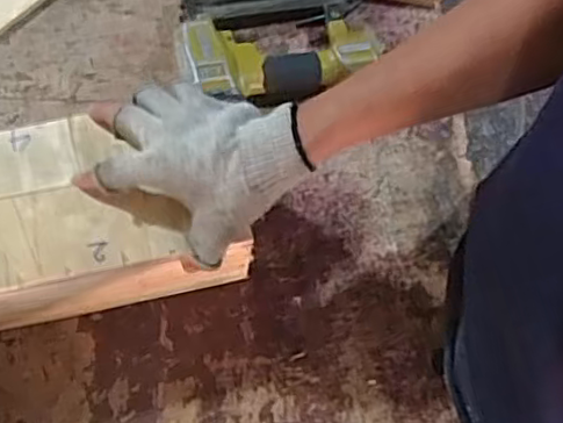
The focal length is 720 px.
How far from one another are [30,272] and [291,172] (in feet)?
0.694

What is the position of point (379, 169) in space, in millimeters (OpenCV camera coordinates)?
(92, -42, 718)

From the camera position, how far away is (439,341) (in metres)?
0.661

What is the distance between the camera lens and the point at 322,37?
0.759 meters

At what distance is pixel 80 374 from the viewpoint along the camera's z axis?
2.023 ft

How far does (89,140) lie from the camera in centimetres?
57.7

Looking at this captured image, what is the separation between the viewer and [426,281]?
0.682m

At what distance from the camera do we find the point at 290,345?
649 mm

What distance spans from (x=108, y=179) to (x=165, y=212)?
0.185ft

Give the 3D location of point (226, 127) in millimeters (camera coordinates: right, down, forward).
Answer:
(-41, -61, 517)

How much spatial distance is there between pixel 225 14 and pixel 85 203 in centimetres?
28.3

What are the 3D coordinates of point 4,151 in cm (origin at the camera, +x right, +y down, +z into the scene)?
(-22.5, -4.8, 56.4)

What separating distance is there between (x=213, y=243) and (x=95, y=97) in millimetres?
266

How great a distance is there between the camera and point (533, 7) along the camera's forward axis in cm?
47.4

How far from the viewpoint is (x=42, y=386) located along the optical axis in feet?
1.992

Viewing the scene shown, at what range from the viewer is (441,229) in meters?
0.705
